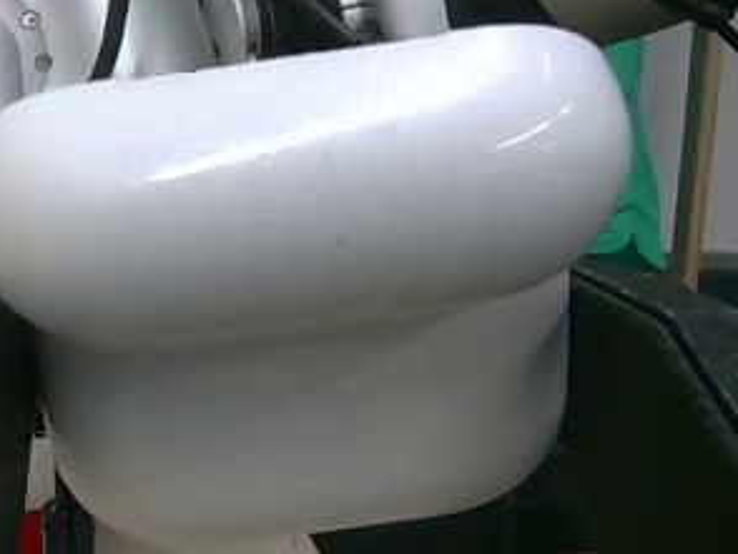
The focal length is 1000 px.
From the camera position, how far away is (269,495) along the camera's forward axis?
0.09 metres

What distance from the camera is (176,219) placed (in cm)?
7.2

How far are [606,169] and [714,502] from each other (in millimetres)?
25

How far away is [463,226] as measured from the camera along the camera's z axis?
0.08 metres

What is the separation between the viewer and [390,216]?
0.246ft

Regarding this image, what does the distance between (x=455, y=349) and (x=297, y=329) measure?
1.5 cm

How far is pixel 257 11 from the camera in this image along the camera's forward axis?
0.36 m

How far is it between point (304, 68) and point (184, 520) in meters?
0.04

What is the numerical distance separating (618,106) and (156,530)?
2.23 inches

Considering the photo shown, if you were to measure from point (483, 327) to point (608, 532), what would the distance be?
0.066 ft

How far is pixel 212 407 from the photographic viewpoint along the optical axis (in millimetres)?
89

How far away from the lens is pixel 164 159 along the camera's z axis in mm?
73

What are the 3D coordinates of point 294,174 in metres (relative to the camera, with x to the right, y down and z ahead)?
(-0.006, -0.008, 0.074)

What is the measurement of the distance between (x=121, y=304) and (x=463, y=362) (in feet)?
0.10

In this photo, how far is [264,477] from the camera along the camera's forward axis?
0.304 ft

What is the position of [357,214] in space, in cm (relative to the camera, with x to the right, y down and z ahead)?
(-0.1, -0.5, 7.5)

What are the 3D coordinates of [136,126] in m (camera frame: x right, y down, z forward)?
(-0.018, -0.012, 0.074)

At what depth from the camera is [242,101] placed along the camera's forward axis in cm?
7.6
